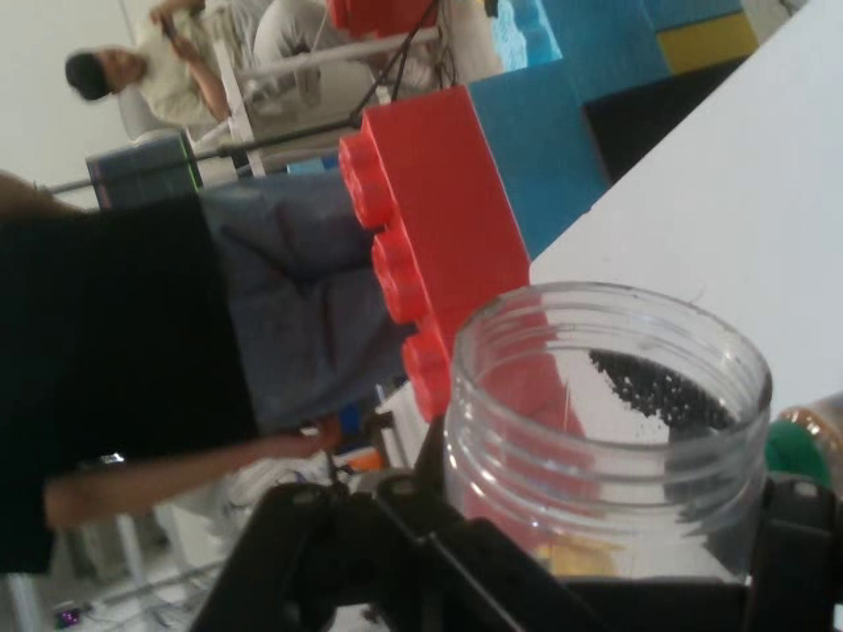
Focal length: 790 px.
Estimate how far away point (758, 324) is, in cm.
44.6
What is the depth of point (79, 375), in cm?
102.6
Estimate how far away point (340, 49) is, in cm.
247.1
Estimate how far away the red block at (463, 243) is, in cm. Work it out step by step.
Physical size ≈ 19.6 cm
Endpoints: (376, 272), (516, 226)
Size in pixels = √((516 − 376)² + (272 − 226)²) = 147 px
Distance from the camera = focal length × physical size / size in pixels = 790 × 19.6 / 147 = 105.3 cm
